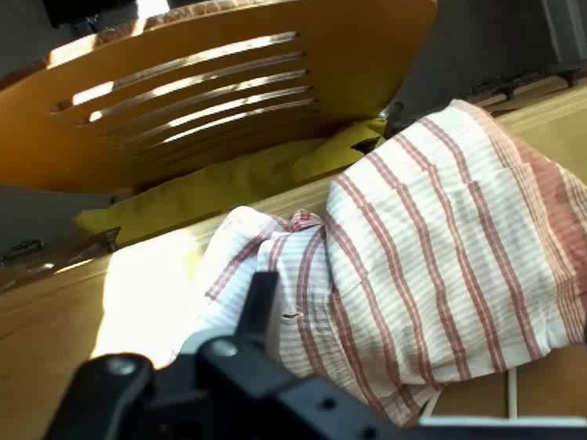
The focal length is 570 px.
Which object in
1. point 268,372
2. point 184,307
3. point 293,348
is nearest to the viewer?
point 268,372

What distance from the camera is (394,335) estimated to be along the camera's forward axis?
1.314ft

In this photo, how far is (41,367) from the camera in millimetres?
491

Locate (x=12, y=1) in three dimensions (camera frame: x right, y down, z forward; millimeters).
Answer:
(-594, -465, 1264)

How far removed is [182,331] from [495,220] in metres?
0.261

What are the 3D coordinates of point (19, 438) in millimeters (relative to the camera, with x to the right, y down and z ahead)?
(-234, 187, 500)

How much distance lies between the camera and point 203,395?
0.110m

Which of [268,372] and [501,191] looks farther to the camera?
[501,191]

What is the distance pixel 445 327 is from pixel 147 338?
0.247 m

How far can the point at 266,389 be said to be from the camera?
9.6 cm

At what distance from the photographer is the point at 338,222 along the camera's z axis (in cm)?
39.7

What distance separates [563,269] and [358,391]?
184 millimetres

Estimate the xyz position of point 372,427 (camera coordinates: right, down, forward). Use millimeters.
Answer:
(12, 31, 85)

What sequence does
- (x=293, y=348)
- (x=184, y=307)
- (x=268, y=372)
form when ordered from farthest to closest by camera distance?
(x=184, y=307) → (x=293, y=348) → (x=268, y=372)

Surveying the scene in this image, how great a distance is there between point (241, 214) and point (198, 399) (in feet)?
1.144

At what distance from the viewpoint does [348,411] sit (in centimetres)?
8.9

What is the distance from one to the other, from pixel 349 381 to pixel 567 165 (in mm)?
255

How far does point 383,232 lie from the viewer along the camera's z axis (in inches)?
15.68

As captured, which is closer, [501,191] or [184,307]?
[501,191]

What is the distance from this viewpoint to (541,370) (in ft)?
1.633

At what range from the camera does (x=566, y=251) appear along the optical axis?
1.393 ft

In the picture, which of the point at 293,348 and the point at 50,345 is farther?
the point at 50,345

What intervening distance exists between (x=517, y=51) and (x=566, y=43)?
0.108 m
